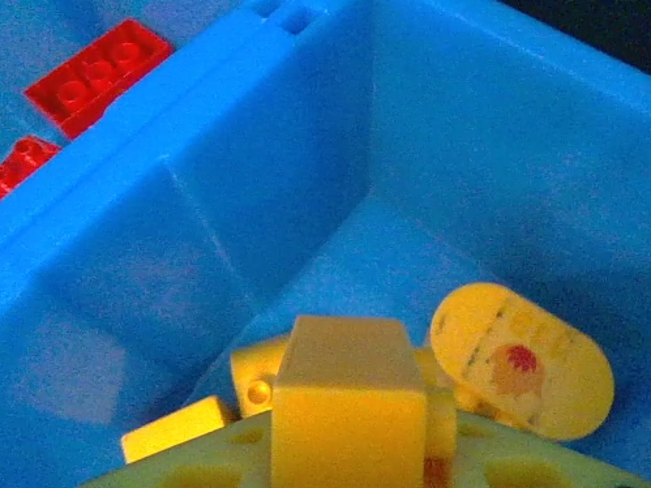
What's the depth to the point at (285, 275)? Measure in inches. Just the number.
8
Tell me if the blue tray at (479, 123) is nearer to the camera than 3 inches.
Nope
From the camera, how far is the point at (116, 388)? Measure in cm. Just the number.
15
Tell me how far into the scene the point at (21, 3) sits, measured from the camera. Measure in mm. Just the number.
214
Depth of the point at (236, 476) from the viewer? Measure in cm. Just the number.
7
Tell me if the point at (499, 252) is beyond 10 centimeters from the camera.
Yep
